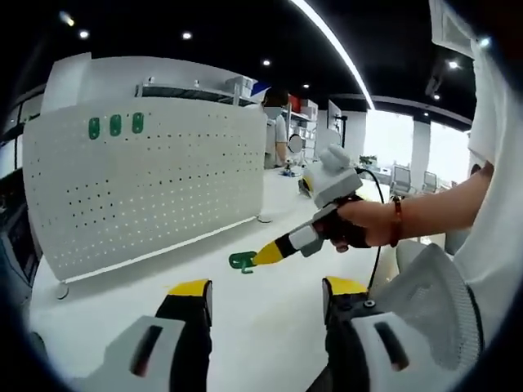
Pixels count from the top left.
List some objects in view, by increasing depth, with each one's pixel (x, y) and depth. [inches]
red bracelet: [395, 233], 7.1 in
metal shelf: [144, 90], 56.2 in
cardboard box: [246, 84], 99.0 in
gray mesh chair: [400, 186], 107.6 in
green potted plant: [369, 160], 129.8 in
metal shelf: [294, 116], 154.6 in
cardboard box: [311, 113], 172.1 in

